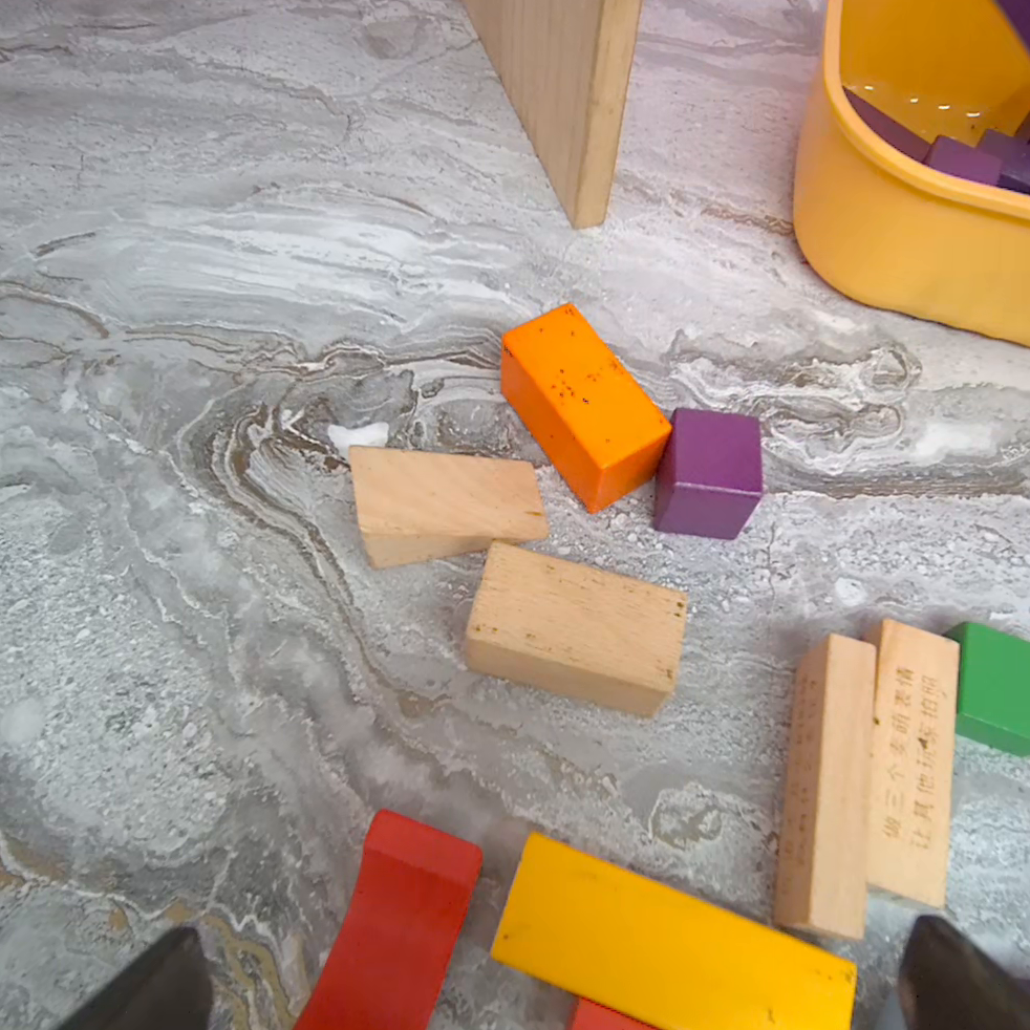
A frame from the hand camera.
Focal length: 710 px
Input: Pick the item nearer the photo's right edge: the orange block at (585, 403) or the red blocks at (377, 982)?
Output: the orange block
Input: Should I tell a person facing the camera to turn to their right from the red blocks at (377, 982) to find the orange block at (585, 403)?
Output: no
Input: If a marble started at the lone purple cube at (708, 472) and rolled straight toward the right edge of the photo, would it cross the photo's centre line?
Output: no
Input: Say the lone purple cube at (708, 472) is blown rightward. Does it drift toward the middle or the edge of the image?
Output: the edge
